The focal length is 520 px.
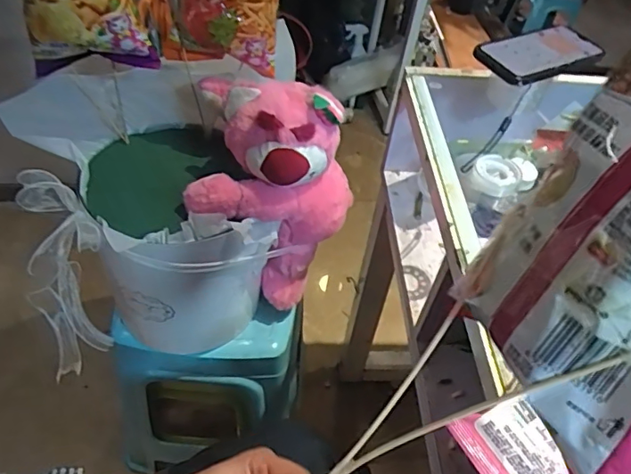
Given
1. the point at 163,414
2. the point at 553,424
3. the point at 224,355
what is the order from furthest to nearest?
1. the point at 163,414
2. the point at 224,355
3. the point at 553,424

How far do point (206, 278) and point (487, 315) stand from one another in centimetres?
45.4

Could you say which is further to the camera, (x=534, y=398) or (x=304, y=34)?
(x=304, y=34)

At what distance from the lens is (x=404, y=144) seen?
76.8cm

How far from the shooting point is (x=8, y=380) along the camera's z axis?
1.179m

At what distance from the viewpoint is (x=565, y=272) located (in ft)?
0.660

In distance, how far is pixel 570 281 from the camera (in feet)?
0.652

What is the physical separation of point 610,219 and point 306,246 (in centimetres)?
53.2

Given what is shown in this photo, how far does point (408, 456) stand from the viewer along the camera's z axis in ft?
3.651

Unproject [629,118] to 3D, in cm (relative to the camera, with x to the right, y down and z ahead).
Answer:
(11.5, -4.4, 19.2)

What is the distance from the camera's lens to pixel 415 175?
0.790m

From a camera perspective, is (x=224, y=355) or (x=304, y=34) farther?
(x=304, y=34)

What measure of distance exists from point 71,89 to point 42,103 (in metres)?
0.045

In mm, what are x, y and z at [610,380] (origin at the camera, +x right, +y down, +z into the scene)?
(114, 55, 202)

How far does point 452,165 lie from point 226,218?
25.7 cm

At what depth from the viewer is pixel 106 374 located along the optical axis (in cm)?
113.8

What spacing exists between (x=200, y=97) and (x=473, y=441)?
50.7 centimetres

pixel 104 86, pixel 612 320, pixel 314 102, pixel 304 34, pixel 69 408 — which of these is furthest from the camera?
pixel 304 34

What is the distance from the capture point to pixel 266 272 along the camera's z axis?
754 millimetres

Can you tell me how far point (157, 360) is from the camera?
2.559 feet

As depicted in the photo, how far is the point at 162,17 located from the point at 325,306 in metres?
0.901

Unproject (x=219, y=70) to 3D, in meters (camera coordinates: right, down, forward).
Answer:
(-0.125, -0.217, 0.685)

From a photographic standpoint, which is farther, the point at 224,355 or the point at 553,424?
the point at 224,355
